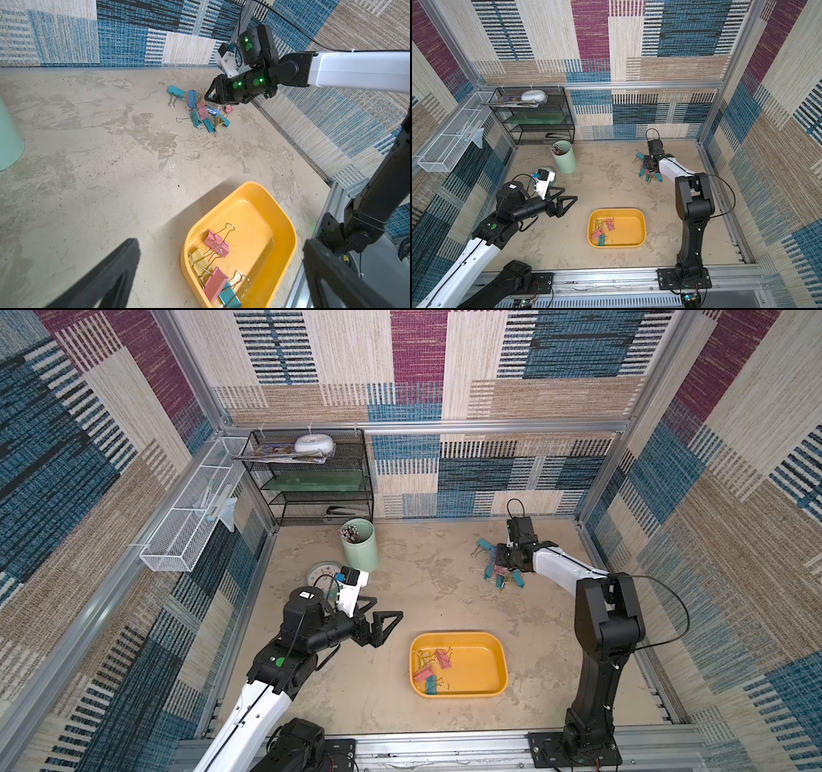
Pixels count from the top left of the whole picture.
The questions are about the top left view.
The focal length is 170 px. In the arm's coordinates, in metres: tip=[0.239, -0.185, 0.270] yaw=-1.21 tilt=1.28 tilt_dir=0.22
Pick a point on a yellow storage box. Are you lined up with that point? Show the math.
Yellow storage box: at (253, 213)
Spot straight below the gripper: (152, 300)
Gap right in the picture ~ 0.203 m
Gap up in the picture ~ 0.168 m
Picture right, in the arm's axes = (cos(yaw), sin(yaw)) = (cos(-1.21), sin(-1.21)) = (0.353, -0.936)
Picture up, in the arm's axes = (-sin(yaw), cos(yaw)) = (0.936, 0.353)
Move = gap right * picture right + gap up * picture up = 0.203 * (0.353, -0.936) + 0.168 * (0.936, 0.353) = (0.229, -0.131) m
Goal = tip + move = (0.239, -0.185) + (0.229, -0.131) = (0.468, -0.316) m
Distance to move = sqrt(0.229**2 + (-0.131)**2) = 0.264 m
Lined up (within 0.02 m)? 0.264 >= 0.02, so no
